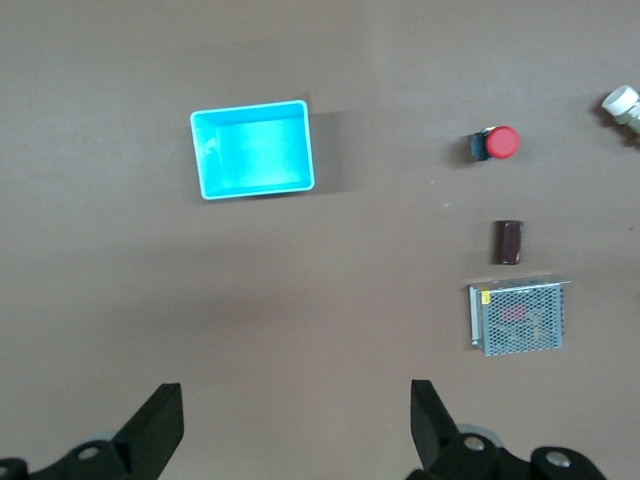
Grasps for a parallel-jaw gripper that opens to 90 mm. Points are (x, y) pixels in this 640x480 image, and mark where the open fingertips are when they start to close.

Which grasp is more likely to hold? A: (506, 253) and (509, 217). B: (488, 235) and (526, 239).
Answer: B

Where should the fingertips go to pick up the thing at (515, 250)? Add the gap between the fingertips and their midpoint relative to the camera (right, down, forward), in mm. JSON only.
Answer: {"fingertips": [[491, 242], [522, 242]], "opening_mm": 45, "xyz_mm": [266, -3, 557]}

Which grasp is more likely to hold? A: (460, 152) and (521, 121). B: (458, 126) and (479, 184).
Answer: A

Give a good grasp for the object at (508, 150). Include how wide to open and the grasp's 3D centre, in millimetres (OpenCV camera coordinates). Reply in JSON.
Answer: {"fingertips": [[492, 119], [495, 167]], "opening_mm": 60, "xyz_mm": [218, -128, 493]}

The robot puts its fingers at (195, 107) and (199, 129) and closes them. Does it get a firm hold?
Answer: No

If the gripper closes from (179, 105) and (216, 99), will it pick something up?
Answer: No

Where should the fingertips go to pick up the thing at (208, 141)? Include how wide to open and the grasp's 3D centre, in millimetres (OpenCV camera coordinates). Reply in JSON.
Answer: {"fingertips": [[251, 101], [254, 124]], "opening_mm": 29, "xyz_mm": [-92, -172, 506]}

